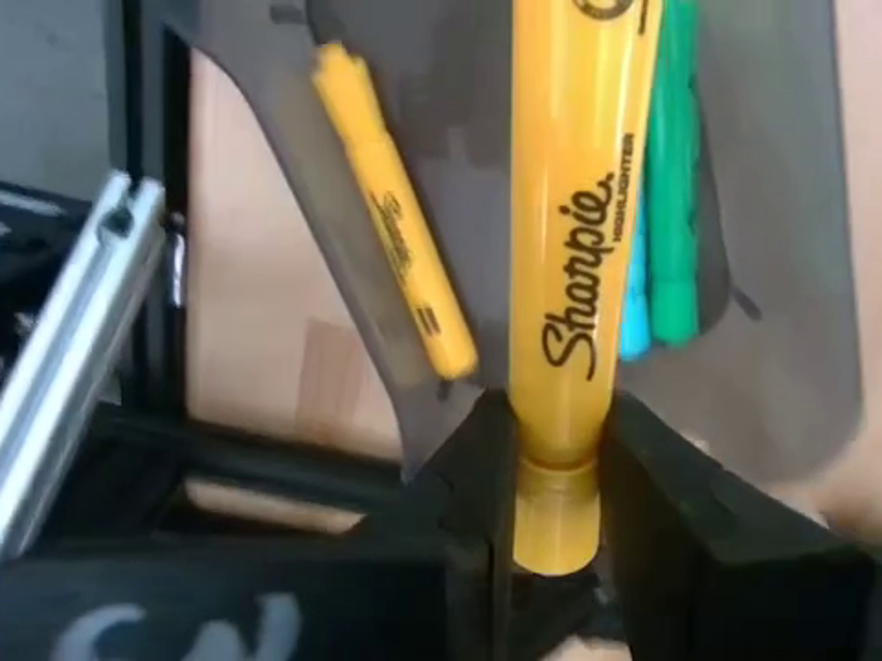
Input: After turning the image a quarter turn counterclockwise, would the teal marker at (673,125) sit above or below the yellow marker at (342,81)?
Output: Above
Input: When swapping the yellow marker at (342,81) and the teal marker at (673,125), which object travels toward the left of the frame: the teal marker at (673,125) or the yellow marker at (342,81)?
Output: The teal marker
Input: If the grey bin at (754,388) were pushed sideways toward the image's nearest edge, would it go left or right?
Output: Right
